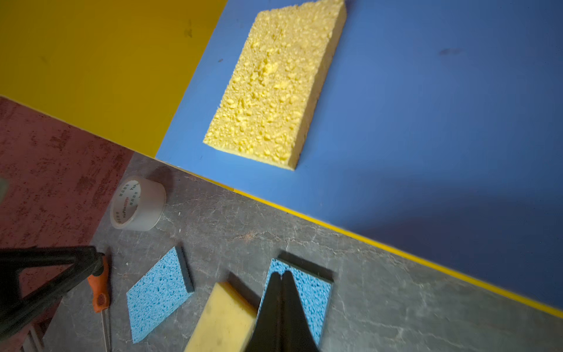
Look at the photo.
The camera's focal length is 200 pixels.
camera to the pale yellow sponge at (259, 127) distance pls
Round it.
The pale yellow sponge at (259, 127) sits 5 in from the camera.
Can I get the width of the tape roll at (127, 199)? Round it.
Side to side, the width of the tape roll at (127, 199) is about 4 in.
